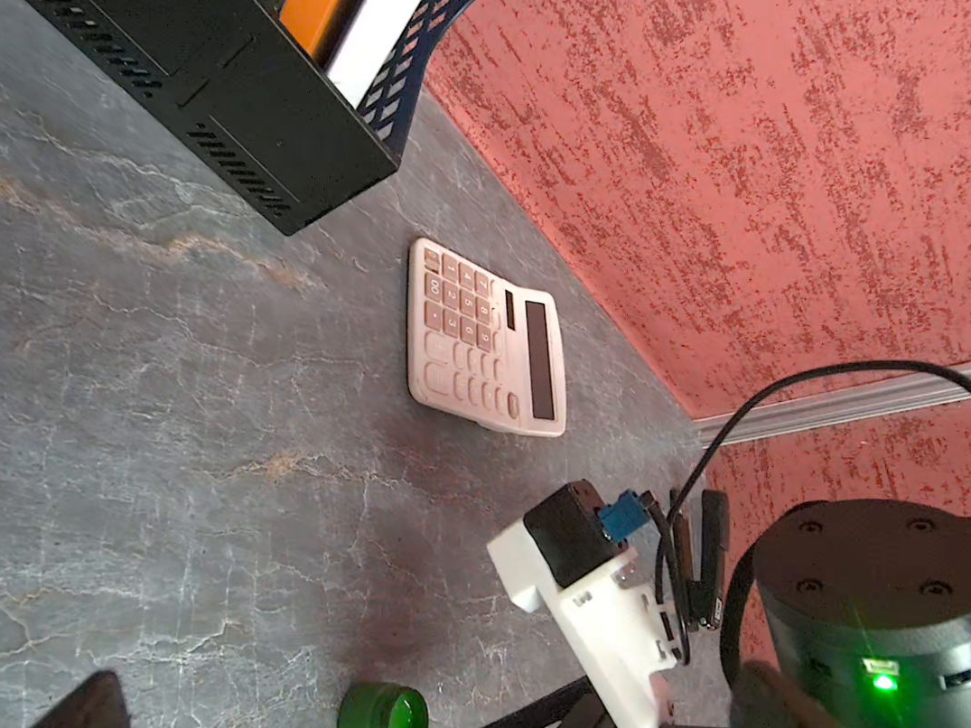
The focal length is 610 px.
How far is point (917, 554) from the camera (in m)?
0.176
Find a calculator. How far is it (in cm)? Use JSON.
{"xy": [480, 323], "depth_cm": 45.5}
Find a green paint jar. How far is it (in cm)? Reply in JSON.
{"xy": [384, 711], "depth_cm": 28.8}
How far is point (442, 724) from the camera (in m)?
0.354
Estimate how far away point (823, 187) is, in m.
0.593
